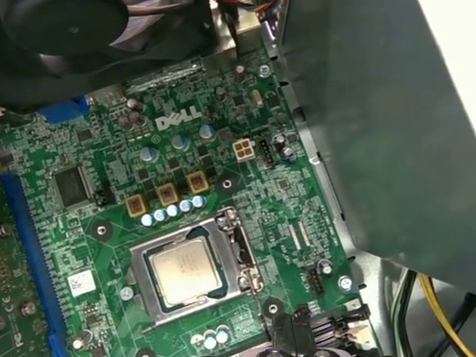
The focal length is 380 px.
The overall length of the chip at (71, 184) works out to 2cm.
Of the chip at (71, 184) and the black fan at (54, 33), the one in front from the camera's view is the black fan.
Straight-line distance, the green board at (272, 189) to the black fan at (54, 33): 13cm.
